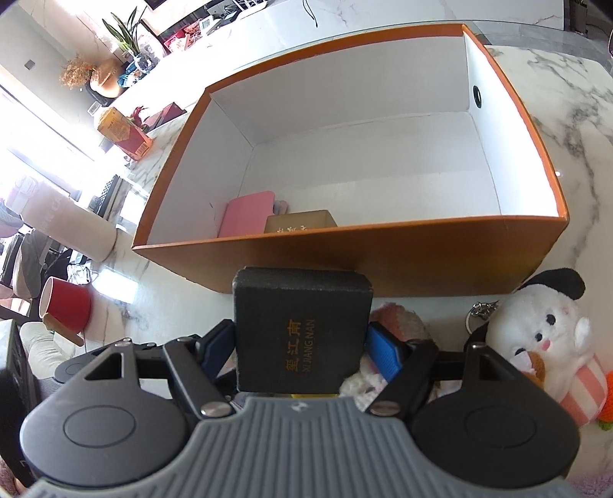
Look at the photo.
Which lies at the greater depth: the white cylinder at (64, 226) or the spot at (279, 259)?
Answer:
That's the white cylinder at (64, 226).
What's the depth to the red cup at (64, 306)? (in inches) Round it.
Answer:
That's 14 inches.
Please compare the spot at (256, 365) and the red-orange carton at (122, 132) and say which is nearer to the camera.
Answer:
The nearer one is the spot at (256, 365).
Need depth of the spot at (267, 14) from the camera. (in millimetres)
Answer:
Maybe 1142 millimetres.
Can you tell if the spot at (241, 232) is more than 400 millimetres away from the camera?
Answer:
Nope
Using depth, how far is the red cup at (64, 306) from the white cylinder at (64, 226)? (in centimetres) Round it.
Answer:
I'd say 14 centimetres.
